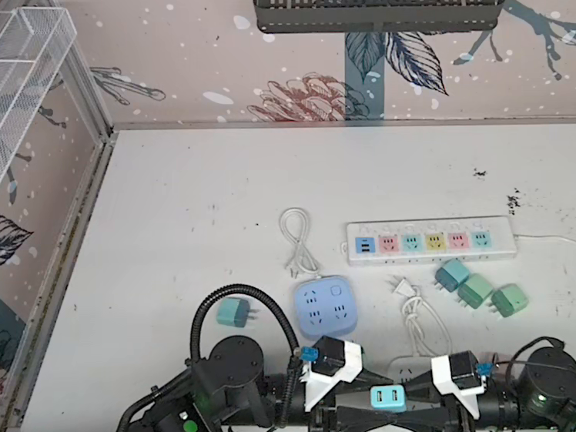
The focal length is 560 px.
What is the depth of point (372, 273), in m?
0.992
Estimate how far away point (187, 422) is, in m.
0.603
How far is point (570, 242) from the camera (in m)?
1.036
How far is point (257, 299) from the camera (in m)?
0.575
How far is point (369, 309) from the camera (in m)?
0.954
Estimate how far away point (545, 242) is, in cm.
104.2
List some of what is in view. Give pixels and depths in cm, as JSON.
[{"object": "white multicolour power strip", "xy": [433, 241], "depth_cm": 100.6}, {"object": "white cable of blue cube", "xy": [295, 222], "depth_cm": 106.5}, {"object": "dark teal charger plug", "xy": [453, 272], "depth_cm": 96.9}]
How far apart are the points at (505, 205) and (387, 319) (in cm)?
33.8
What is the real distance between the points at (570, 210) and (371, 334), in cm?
46.9
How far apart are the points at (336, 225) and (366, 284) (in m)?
0.134
